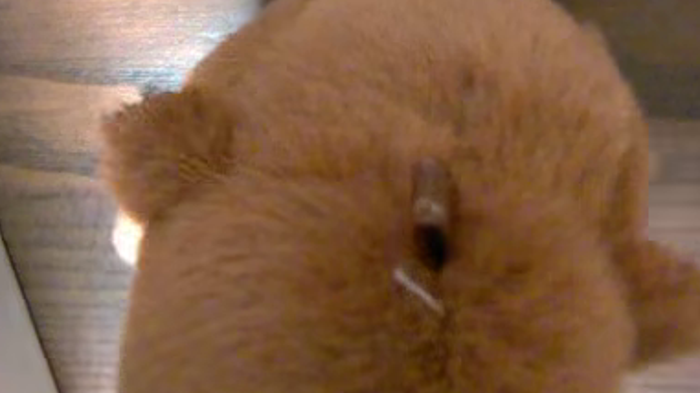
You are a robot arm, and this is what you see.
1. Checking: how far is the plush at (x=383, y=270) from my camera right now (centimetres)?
Approximately 6.6 cm.
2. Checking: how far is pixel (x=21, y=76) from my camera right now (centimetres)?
Approximately 11.5 cm.
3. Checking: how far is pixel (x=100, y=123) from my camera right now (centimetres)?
Approximately 11.8 cm.
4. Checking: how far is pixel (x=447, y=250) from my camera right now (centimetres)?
Approximately 6.8 cm.
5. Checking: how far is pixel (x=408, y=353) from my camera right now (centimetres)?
Approximately 6.3 cm.
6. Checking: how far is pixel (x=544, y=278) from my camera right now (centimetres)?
Approximately 6.6 cm.
